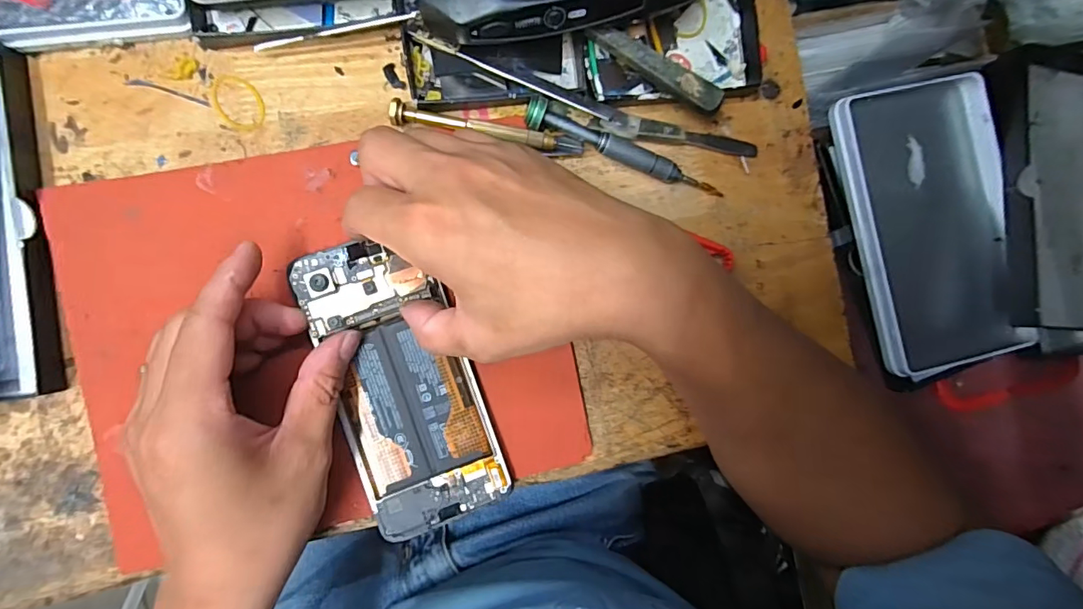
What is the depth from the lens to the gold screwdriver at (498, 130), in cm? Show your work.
Opposite edges: (387, 110), (582, 153)
Real size across the view: about 11.1 cm
Apparent size = sqrt((582 - 387)^2 + (153 - 110)^2) = 200 px
Focal length: about 490 px
Distance = focal length * real size / apparent size = 490 * 11.1 / 200 = 27.2 cm
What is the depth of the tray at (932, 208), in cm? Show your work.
Opposite edges: (899, 85), (961, 366)
Real size across the view: about 18.7 cm
Apparent size = sqrt((961 - 899)^2 + (366 - 85)^2) = 288 px
Distance = focal length * real size / apparent size = 490 * 18.7 / 288 = 31.8 cm
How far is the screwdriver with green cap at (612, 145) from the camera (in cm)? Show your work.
Opposite edges: (525, 116), (722, 194)
Real size across the view: about 12.3 cm
Apparent size = sqrt((722 - 525)^2 + (194 - 116)^2) = 212 px
Distance = focal length * real size / apparent size = 490 * 12.3 / 212 = 28.4 cm
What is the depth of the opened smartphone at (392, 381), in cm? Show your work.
Opposite edges: (349, 242), (450, 520)
Real size across the view: about 15.9 cm
Apparent size = sqrt((450 - 349)^2 + (520 - 242)^2) = 296 px
Distance = focal length * real size / apparent size = 490 * 15.9 / 296 = 26.3 cm
